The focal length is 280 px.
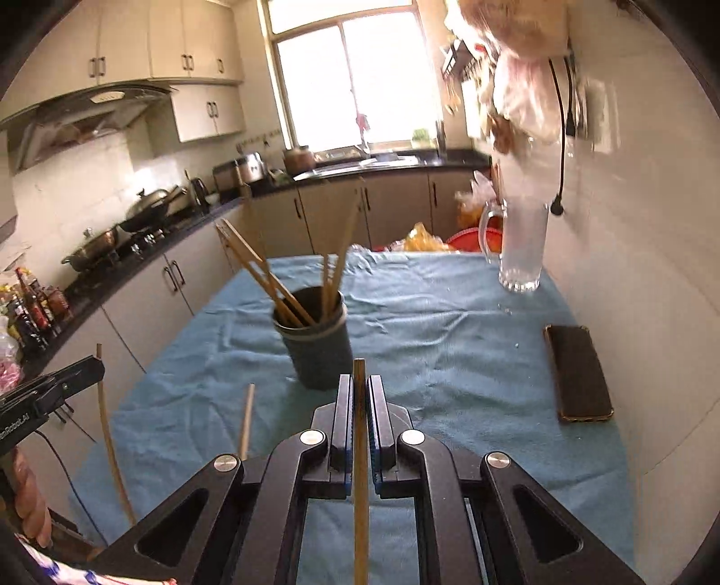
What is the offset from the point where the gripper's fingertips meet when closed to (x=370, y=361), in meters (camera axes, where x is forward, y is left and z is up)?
(0.224, -0.018, -0.029)

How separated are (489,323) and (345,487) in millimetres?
367

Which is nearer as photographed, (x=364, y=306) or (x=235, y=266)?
(x=364, y=306)

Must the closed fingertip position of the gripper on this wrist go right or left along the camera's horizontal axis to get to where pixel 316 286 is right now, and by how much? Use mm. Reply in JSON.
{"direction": "left", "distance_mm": 47}

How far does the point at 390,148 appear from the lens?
5.705 feet

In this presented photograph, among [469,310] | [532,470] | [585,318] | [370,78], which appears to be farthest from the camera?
[370,78]

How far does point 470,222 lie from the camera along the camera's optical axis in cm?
114.2

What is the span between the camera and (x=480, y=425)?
0.819 ft

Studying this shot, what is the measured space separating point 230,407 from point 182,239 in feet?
3.629

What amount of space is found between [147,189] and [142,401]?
1.647 m

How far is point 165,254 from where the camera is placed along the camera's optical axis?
996mm

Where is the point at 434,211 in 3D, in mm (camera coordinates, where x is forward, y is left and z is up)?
(1378, -430, 538)

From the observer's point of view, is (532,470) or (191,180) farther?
(191,180)

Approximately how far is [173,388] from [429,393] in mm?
373

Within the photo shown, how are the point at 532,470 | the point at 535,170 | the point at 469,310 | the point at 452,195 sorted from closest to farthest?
the point at 532,470 → the point at 469,310 → the point at 535,170 → the point at 452,195

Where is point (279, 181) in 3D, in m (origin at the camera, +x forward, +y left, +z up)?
(1.652, 0.502, 0.864)

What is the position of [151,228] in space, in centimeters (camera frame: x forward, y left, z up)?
(111.7, 107.2, 43.6)

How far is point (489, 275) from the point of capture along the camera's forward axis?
18.65 inches

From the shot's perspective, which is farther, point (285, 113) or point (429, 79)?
point (285, 113)

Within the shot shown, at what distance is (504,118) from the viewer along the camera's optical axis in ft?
2.204

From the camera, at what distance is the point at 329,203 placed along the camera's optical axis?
58.48 inches

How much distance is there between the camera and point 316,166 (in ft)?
6.025

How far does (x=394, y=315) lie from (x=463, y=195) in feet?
3.267

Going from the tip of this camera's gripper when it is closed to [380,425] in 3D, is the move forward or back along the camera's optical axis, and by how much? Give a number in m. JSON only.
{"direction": "back", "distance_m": 0.043}

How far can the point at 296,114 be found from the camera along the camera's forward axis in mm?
1736

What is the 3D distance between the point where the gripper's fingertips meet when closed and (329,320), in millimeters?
149

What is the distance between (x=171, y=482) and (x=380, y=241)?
152.2 cm
